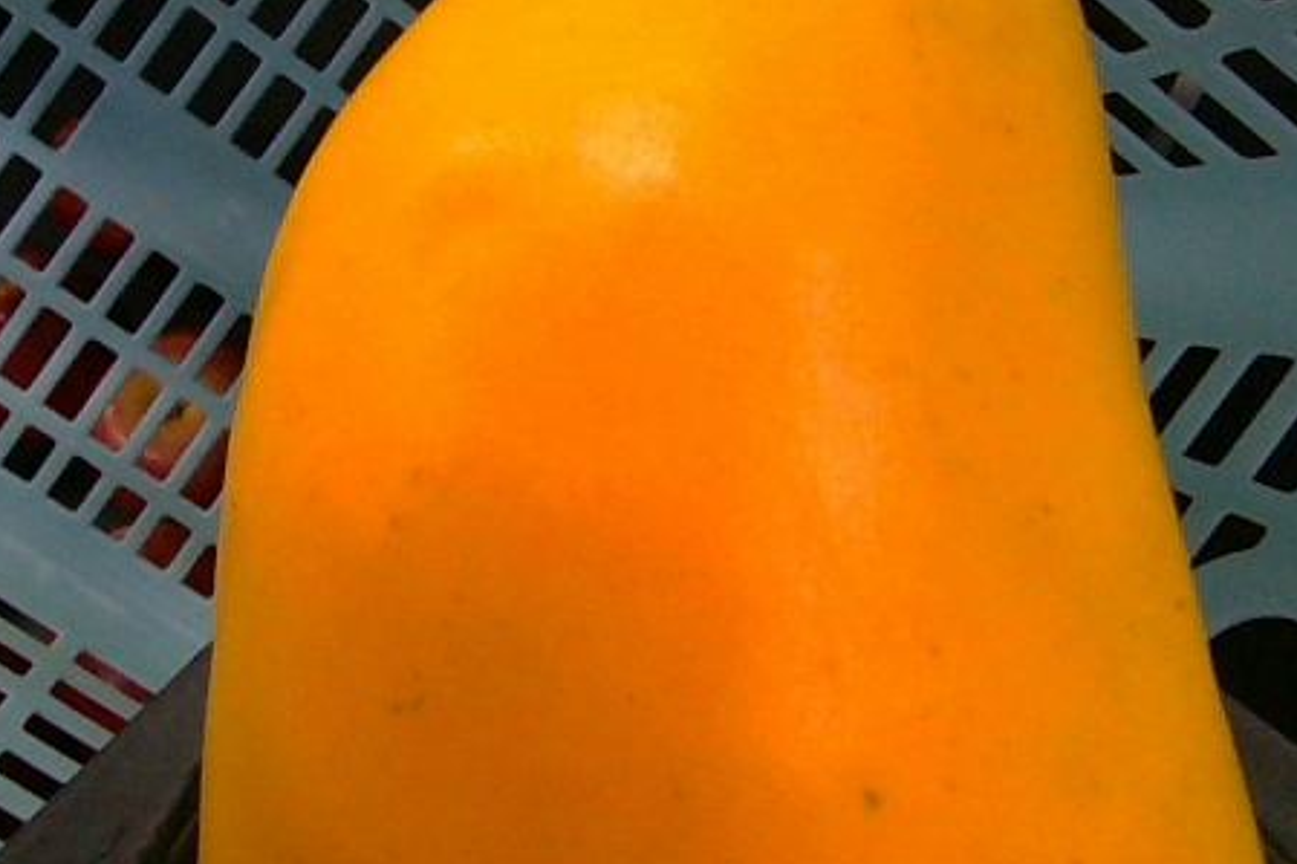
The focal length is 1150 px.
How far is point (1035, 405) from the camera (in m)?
0.063
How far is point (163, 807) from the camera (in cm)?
7.0
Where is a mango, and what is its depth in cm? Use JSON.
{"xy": [709, 619], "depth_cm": 5.8}
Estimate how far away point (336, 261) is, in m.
0.068
